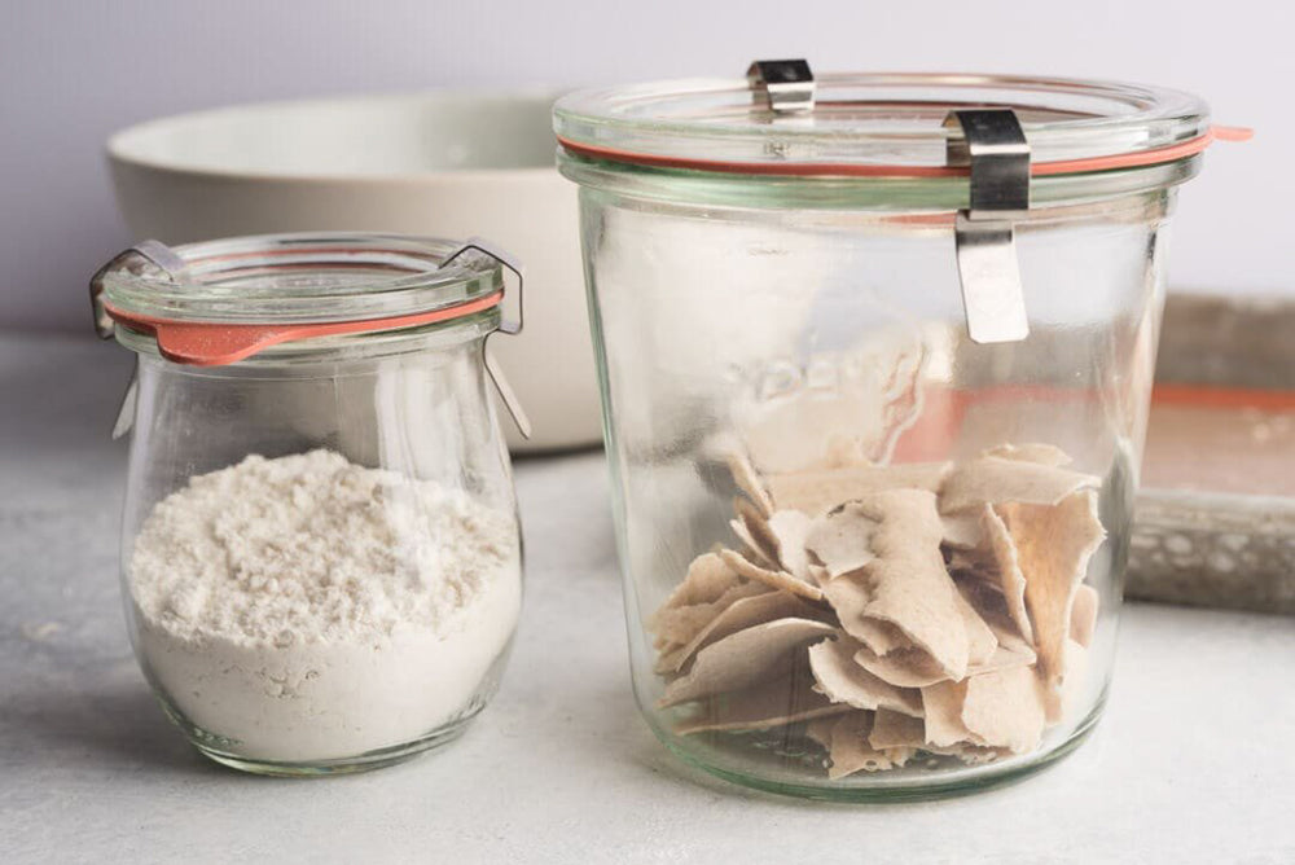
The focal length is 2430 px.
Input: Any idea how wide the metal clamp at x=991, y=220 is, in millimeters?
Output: 12mm
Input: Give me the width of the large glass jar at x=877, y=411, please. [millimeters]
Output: 122mm
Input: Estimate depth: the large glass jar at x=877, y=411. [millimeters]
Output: 424mm
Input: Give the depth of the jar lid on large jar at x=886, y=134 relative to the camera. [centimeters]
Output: 38cm
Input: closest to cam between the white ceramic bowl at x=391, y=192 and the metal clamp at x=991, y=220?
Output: The metal clamp
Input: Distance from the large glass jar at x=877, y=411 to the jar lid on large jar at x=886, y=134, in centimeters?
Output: 6cm
